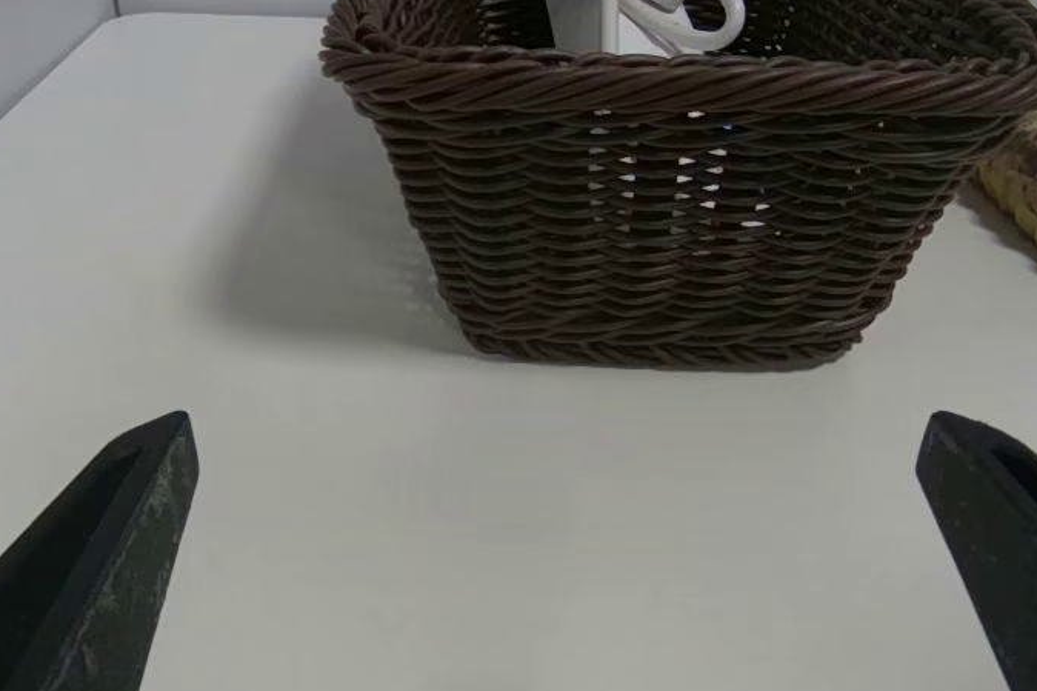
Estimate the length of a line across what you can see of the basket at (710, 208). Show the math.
Physical size ≈ 16.4 cm
Edge pixels: (379, 136), (1011, 136)
Apparent size = 1011 − 379 = 632 px
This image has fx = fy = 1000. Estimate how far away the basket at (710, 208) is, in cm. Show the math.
Depth = focal length × physical size / apparent size = 1000 × 16.4 / 632 = 25.9 cm
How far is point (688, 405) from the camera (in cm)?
32.0
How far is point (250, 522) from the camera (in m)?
0.285
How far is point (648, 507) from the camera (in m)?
0.289
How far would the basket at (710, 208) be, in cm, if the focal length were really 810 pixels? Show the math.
Depth = focal length × physical size / apparent size = 810 × 16.4 / 632 = 21.0 cm
